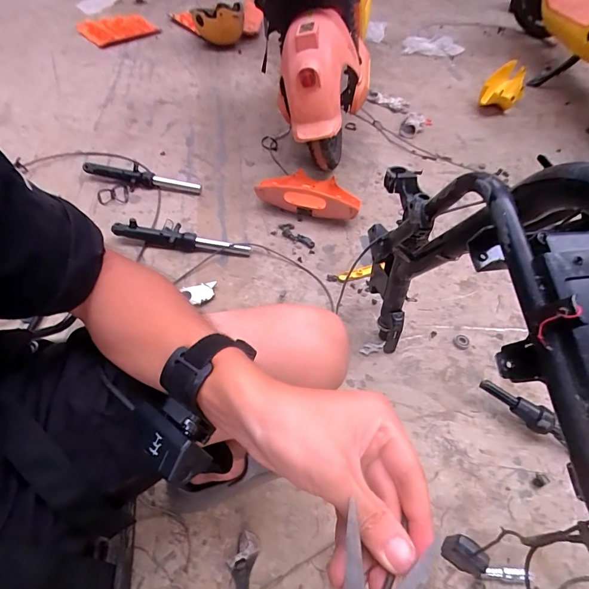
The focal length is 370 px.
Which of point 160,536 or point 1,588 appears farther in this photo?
point 160,536

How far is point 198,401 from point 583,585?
28.83 inches

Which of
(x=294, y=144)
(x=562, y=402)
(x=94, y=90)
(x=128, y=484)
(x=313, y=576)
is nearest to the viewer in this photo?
(x=562, y=402)

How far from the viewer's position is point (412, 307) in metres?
0.911

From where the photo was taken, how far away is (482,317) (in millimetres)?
909

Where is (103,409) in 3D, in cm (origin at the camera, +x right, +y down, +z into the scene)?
(-16.7, 10.1, 32.7)

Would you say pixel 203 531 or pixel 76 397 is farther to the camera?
pixel 203 531

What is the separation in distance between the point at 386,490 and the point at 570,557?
2.145 ft

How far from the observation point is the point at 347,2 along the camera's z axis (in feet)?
2.643

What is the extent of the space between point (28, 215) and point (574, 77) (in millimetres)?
2608

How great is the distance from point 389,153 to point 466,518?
4.139 ft

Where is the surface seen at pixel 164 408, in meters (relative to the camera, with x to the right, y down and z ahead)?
(-0.096, 0.084, 0.275)

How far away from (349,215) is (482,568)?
80.8cm

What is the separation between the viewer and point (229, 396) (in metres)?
0.237

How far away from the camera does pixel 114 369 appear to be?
1.083 feet

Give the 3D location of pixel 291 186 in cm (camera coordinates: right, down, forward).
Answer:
(-0.7, -29.4, 101.9)

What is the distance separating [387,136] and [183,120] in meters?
0.788

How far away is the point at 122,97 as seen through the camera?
1.421 meters

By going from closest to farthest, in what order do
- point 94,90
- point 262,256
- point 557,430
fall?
point 557,430 → point 262,256 → point 94,90

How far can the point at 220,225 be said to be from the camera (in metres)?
1.054

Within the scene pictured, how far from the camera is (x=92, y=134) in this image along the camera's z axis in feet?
4.140

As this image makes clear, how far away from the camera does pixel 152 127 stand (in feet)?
4.362

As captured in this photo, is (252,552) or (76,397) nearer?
(76,397)
